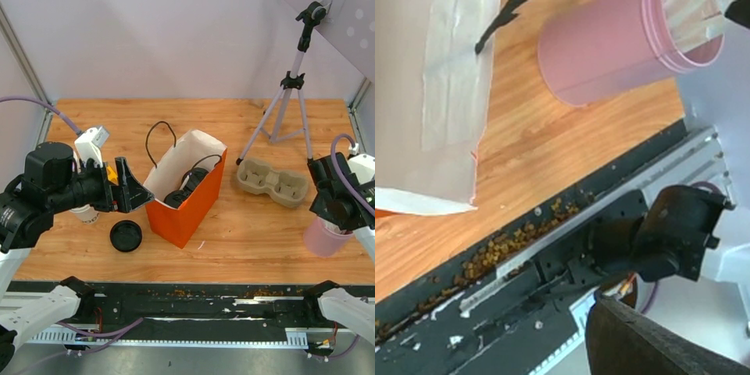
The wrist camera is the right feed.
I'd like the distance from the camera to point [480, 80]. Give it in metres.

0.259 m

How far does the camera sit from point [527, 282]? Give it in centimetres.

61.7 cm

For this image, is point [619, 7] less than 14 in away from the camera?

no

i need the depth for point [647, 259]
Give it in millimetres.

607 mm

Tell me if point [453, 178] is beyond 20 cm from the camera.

yes

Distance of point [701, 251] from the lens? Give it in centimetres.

58.2 cm

